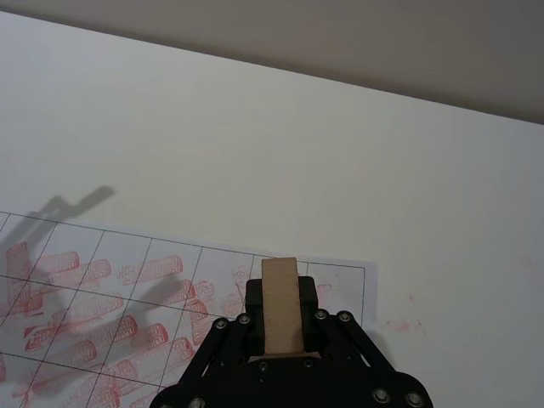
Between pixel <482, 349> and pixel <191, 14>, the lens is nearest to pixel <482, 349>.
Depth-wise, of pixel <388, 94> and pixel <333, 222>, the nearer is pixel <333, 222>.
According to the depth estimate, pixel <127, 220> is 200 mm from the camera.
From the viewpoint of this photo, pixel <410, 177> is 202 mm away.
